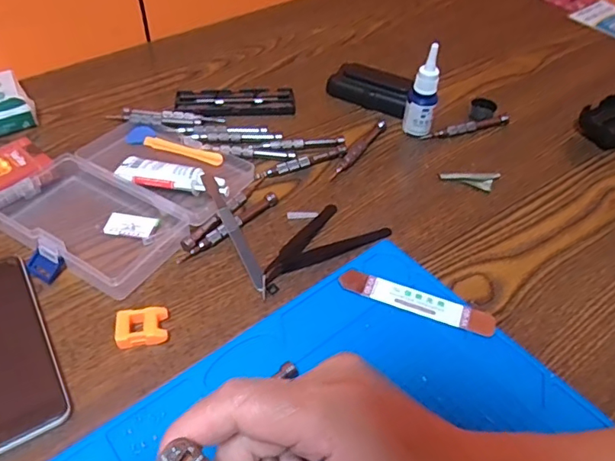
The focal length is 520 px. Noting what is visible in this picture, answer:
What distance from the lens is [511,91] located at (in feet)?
2.01

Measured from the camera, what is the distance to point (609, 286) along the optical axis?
41.1 centimetres

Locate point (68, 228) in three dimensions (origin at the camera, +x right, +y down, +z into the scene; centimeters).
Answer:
(-20.1, -0.2, 43.4)

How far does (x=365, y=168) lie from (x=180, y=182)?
175 millimetres

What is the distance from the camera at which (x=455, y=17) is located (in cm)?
75.2

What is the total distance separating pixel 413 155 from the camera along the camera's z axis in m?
0.52

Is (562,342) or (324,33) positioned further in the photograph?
(324,33)

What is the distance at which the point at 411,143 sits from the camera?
532 millimetres

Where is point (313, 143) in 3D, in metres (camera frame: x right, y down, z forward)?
(0.006, -0.087, 0.516)

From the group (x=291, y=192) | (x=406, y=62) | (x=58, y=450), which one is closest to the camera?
(x=58, y=450)

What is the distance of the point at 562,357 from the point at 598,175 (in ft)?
0.75

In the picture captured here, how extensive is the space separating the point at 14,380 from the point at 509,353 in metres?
0.34

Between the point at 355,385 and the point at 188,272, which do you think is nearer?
the point at 355,385

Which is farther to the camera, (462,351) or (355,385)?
(462,351)

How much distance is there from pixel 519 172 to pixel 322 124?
0.21 metres

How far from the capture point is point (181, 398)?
334mm

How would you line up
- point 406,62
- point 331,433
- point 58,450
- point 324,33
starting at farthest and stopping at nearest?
point 324,33
point 406,62
point 58,450
point 331,433

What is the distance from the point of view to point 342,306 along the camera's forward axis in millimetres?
385

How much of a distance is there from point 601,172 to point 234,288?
0.38m

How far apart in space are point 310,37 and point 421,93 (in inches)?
9.60

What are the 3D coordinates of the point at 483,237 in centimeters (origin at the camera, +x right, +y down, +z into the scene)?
(15.3, 0.6, 44.8)

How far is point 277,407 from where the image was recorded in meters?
0.19

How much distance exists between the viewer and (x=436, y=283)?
40.5cm
